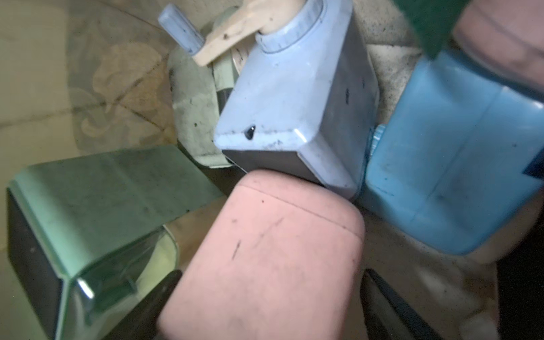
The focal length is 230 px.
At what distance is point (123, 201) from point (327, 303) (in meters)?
0.085

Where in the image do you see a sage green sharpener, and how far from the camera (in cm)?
(96, 208), 8.7 cm

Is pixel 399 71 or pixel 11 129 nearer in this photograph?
pixel 11 129

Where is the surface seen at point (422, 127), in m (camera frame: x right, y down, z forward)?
(0.063, -0.016, 0.092)

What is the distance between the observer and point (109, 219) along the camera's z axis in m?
0.086

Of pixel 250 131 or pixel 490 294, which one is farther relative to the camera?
pixel 490 294

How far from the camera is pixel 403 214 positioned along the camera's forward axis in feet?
0.353

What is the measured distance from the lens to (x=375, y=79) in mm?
118

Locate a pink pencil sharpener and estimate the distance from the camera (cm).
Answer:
[264, 243], 7.3 cm

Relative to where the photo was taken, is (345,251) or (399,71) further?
(399,71)

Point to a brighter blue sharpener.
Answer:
(446, 180)

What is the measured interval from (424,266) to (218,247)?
12.2cm

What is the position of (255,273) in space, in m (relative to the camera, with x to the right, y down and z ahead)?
(-0.005, 0.029, 0.070)

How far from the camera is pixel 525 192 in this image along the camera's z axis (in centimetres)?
8.0

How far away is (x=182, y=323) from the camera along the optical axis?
0.066 m

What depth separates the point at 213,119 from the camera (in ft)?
0.436

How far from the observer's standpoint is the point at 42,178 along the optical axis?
0.090m

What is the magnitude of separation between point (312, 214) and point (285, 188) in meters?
0.013

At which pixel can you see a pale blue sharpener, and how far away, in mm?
(292, 103), 81 mm

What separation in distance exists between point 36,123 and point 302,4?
13.1 cm

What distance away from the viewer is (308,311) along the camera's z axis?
66 millimetres
